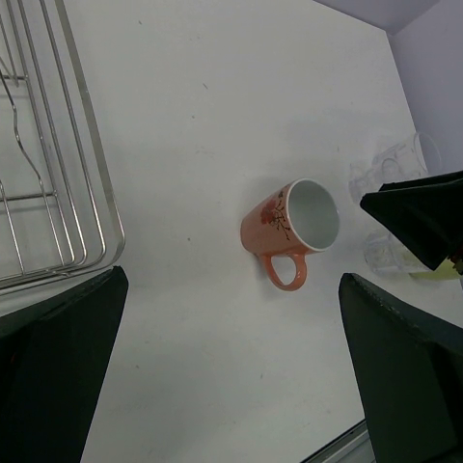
If you had to point to where the dish rack seen at x=30, y=219 isn't, would you point right or left of centre? Return JSON.
Answer:
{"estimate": "right"}
Splitting the photo into two halves along a vertical line through the gripper, is the terracotta mug found in the right or left part? Return JSON.
Answer:
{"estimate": "right"}
To extend this photo's scene beyond the terracotta mug, continuing away from the gripper, should I add canvas on the left or right edge? Return JSON.
Answer:
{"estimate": "right"}
